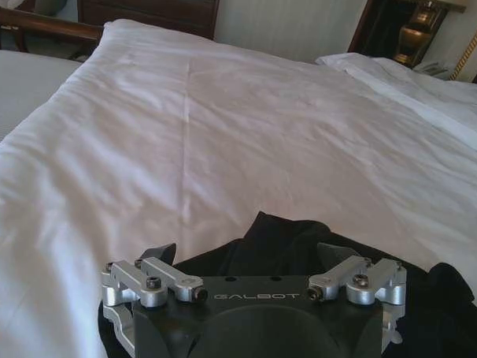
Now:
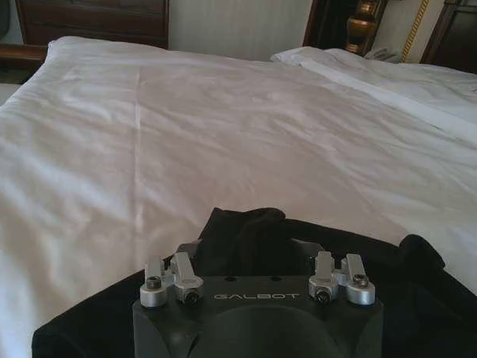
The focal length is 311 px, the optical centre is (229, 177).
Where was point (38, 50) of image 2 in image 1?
[94, 30]
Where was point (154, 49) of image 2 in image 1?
[204, 40]
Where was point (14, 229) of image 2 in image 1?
[78, 204]
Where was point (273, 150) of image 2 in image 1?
[313, 158]
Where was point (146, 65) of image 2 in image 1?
[196, 56]
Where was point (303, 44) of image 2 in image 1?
[349, 49]
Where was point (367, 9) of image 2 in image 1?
[423, 19]
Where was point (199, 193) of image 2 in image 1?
[241, 192]
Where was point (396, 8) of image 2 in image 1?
[455, 21]
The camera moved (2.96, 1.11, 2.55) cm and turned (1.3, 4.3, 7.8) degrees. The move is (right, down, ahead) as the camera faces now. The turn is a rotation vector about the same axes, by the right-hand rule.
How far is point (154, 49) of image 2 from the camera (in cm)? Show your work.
Same point in image 1: (204, 40)
Lens distortion: small
Without the rotation = (204, 40) rotated by (-1.3, -4.3, -7.8) degrees = (163, 53)
Disparity in x = 163 − 154 = 9 px, too small to triangulate
Depth by eye ≈ 129.3 cm
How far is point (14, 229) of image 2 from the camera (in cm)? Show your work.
Same point in image 1: (78, 204)
Lens distortion: small
Without the rotation = (78, 204) rotated by (-1.3, -4.3, -7.8) degrees = (53, 235)
Disparity in x = 53 − 14 = 39 px
Pixels from centre = 53 − 229 = -176 px
Depth = (focal length × move right − pixels from centre × move ahead) ÷ disparity = (311 × 2.96 − (-176) × 2.55) ÷ 39 = (920.56 − (-448.8)) ÷ 39 = 1369.36 ÷ 39 = 35.1 cm
